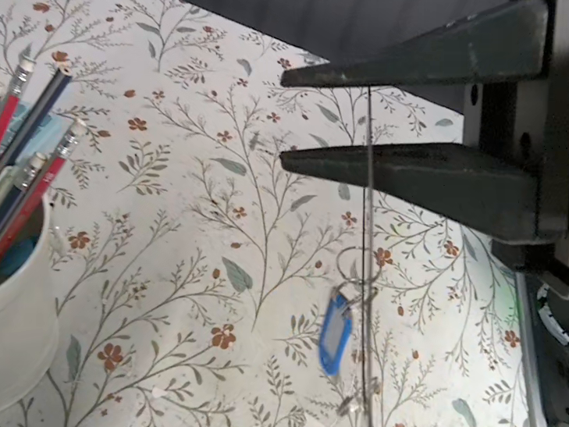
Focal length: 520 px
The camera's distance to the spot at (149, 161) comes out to 47 cm.
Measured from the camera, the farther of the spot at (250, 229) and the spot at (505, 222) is the spot at (250, 229).
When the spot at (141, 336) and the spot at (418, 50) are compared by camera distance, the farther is the spot at (141, 336).
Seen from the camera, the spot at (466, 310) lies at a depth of 46 cm.
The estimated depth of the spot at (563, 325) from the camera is 45 cm.
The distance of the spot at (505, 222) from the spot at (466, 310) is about 33 cm.
